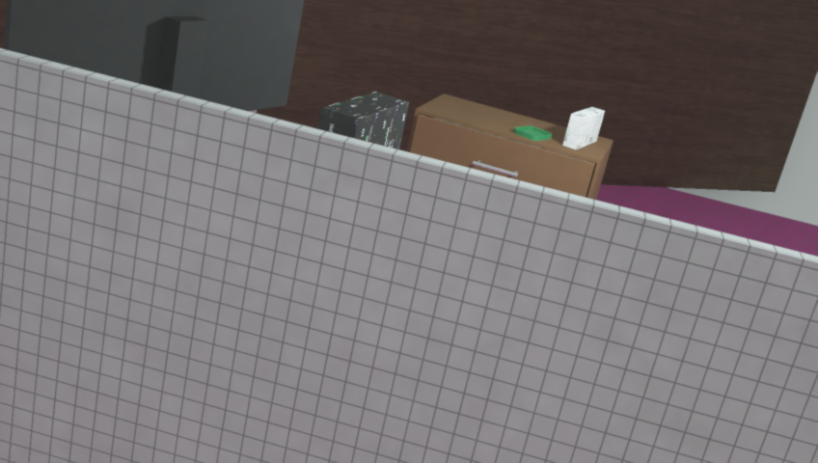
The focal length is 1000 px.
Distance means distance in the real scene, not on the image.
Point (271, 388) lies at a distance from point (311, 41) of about 367.7 cm.
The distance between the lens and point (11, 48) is 117.0 cm.
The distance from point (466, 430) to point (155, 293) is 34.7 cm.
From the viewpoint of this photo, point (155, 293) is 103.1 cm away.
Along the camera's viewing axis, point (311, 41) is 455.8 cm out.
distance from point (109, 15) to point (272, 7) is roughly 32.9 cm
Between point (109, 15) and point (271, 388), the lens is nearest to point (271, 388).
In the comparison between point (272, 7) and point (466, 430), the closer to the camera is point (466, 430).
